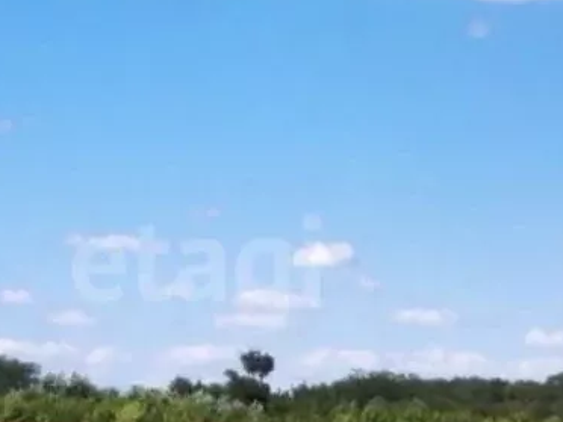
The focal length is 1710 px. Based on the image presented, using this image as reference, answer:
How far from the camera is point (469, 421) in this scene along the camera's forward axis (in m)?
58.7

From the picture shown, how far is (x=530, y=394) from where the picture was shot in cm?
6923

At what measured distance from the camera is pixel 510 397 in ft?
226

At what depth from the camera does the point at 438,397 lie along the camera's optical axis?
68.6 meters

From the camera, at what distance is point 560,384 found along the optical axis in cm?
6943

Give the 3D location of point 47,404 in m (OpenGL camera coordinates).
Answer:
(-9.03, -7.48, -65.54)

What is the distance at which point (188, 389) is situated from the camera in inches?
3096

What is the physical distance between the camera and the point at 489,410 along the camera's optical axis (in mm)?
63480

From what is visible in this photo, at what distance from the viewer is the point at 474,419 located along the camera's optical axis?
58958 millimetres

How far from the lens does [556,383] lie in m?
69.9

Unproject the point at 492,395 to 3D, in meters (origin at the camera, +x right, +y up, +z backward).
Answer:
(8.57, -7.51, -69.84)
